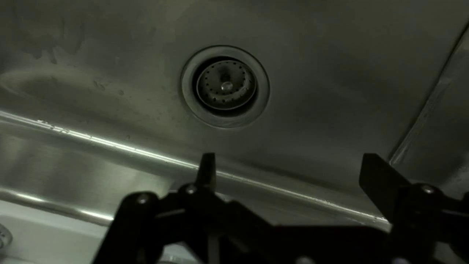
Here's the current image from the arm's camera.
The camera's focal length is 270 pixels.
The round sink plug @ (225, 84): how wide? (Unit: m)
approx. 0.078 m
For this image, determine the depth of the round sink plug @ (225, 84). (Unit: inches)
approx. 14.1 in
